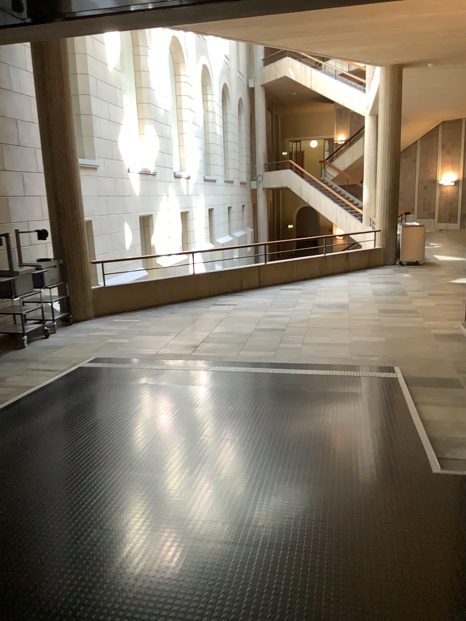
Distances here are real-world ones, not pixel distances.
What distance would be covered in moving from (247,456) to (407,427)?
1.31 metres

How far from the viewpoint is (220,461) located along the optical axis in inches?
135

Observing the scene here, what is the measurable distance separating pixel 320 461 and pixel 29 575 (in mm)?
1838

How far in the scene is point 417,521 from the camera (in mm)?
2658

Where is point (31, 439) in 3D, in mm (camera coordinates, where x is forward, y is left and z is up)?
(3744, 1456, -984)

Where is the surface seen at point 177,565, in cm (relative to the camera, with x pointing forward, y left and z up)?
(236, 25, -120)

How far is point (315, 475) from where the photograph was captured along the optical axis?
10.4 ft

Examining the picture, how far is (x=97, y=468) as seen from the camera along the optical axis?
10.9ft

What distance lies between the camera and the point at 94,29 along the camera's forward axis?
3.34m

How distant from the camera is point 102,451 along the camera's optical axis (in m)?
3.54

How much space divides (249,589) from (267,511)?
0.60 metres

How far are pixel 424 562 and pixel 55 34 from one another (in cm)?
364

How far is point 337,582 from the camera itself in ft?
7.30

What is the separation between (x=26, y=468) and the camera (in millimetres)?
3348

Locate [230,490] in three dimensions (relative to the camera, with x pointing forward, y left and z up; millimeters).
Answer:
(3037, 8, -1098)

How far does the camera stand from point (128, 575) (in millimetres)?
2303
